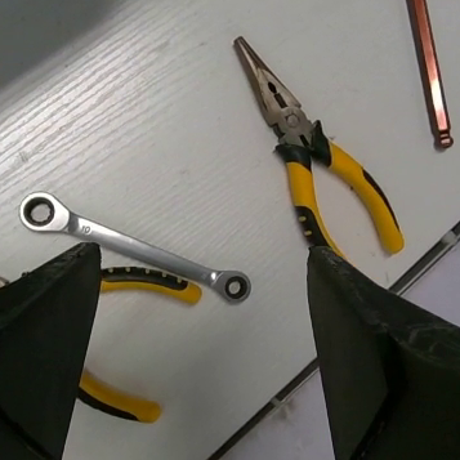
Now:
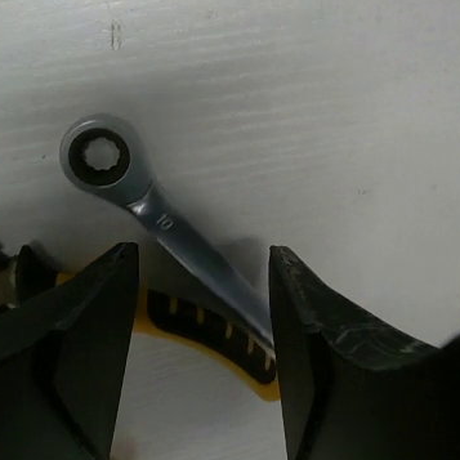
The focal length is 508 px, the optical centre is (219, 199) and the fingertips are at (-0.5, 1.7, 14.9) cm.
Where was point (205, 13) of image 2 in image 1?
[58, 131]
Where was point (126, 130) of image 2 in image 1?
[47, 195]
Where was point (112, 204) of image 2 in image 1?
[54, 232]
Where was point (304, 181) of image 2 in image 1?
[149, 180]
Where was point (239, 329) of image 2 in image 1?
[154, 270]
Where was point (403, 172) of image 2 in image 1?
[198, 153]
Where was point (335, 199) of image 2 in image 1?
[170, 181]
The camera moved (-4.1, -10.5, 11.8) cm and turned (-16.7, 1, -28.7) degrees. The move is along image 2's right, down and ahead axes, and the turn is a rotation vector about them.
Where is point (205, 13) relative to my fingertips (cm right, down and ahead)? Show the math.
Same point in image 1: (58, 131)
Lens distortion: small
With the camera's turn undone = (58, 131) rotated by (16.7, -1, 28.7) degrees = (128, -108)
Shift in y = -108 - 13 = -121 px
Pixels from centre = -108 - 199 = -307 px
Depth = (focal length * move down - pixels from centre * move ahead) / shift = (508 * (-10.5) - (-307) * 11.8) / (-121) = (-5334 - (-3622.6)) / (-121) = -1711.4 / (-121) = 14.1 cm
Right of the camera = (x - centre x) * depth / focal length = (205 - 219) * 14.1 / 508 = -0.4 cm
Down from the camera = (y - centre y) * depth / focal length = (13 - 199) * 14.1 / 508 = -5.2 cm
Offset = (right, down, depth) - fingertips = (-0.4, -5.2, 14.1) - (-0.5, 1.7, 14.9) = (0.1, -6.9, -0.8) cm
Between the fingers? no
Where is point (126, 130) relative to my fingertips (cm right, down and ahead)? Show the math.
Same point in image 1: (47, 195)
Lens distortion: small
With the camera's turn undone = (47, 195) rotated by (16.7, -1, 28.7) degrees = (88, -45)
Shift in y = -45 - 130 = -175 px
Pixels from centre = -45 - 199 = -244 px
Depth = (focal length * move down - pixels from centre * move ahead) / shift = (508 * (-10.5) - (-244) * 11.8) / (-175) = (-5334 - (-2879.2)) / (-175) = -2454.8 / (-175) = 14.0 cm
Right of the camera = (x - centre x) * depth / focal length = (126 - 219) * 14.0 / 508 = -2.6 cm
Down from the camera = (y - centre y) * depth / focal length = (130 - 199) * 14.0 / 508 = -1.9 cm
Offset = (right, down, depth) - fingertips = (-2.6, -1.9, 14.0) - (-0.5, 1.7, 14.9) = (-2.1, -3.6, -0.9) cm
Between the fingers? no
